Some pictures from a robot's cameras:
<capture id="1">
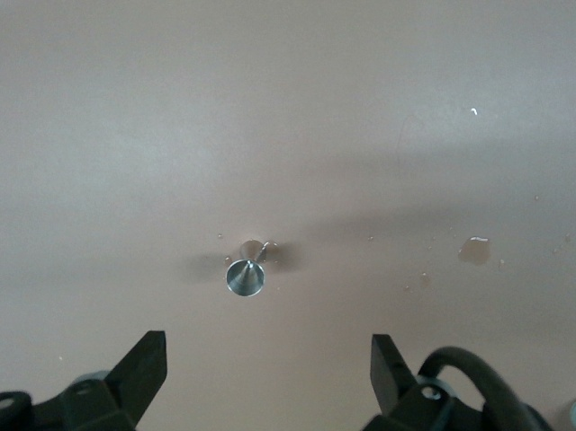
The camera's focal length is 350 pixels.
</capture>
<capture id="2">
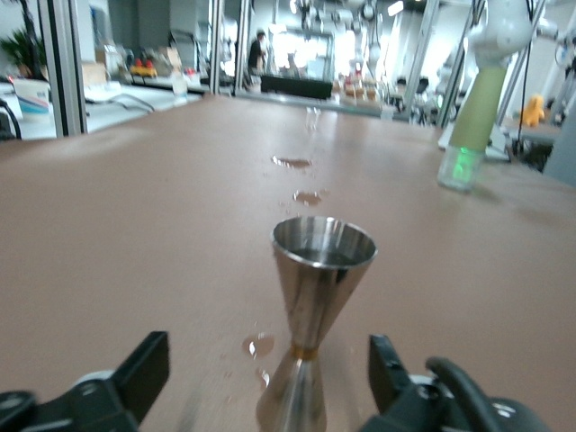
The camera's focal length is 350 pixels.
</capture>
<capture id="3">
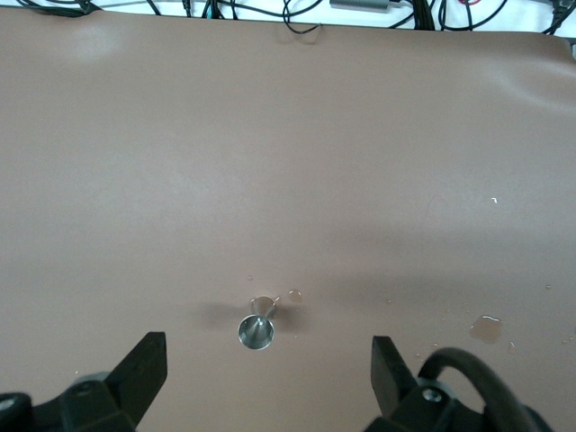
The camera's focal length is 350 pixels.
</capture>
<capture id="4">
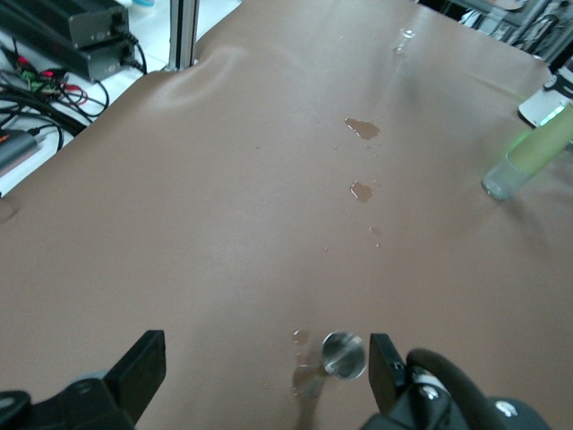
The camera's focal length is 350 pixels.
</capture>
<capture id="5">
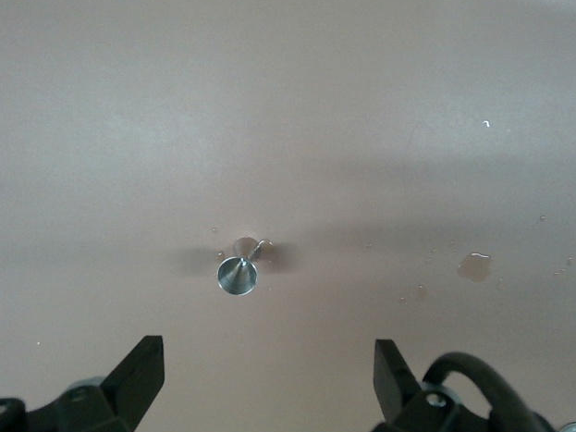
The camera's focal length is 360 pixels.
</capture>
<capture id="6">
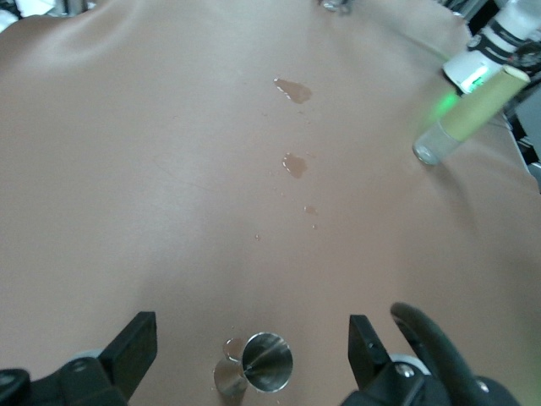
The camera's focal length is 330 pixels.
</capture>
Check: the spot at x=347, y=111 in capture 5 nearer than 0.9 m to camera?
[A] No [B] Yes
B

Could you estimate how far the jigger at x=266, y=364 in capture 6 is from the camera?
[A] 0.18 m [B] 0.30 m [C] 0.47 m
B

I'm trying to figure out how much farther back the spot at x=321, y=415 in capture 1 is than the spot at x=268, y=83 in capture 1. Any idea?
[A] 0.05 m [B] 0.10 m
B

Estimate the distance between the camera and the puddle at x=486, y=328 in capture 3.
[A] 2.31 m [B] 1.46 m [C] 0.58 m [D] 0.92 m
C

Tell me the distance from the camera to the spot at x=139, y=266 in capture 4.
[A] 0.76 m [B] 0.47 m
B

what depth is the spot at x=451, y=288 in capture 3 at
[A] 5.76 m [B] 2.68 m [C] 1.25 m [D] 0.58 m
D

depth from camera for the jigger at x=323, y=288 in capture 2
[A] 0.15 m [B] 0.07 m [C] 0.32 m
A

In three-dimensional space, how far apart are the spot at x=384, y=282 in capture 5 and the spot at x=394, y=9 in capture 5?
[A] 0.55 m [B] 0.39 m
B

